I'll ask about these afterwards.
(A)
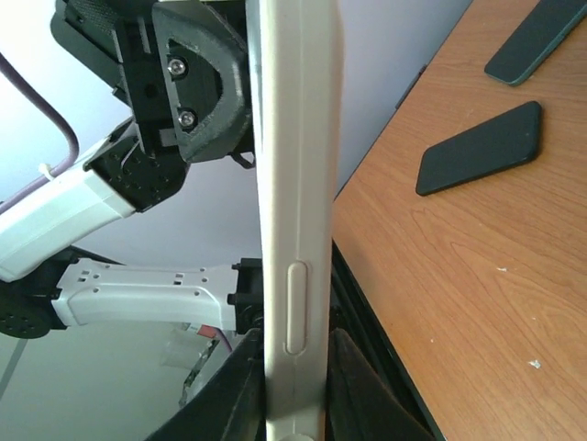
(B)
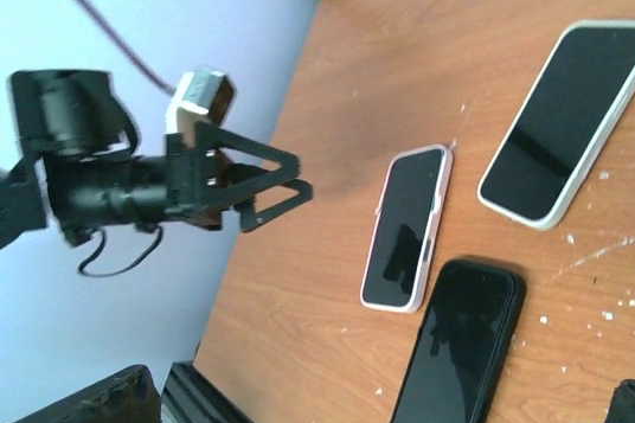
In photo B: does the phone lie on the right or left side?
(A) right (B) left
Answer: A
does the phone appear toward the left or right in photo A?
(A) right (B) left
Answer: A
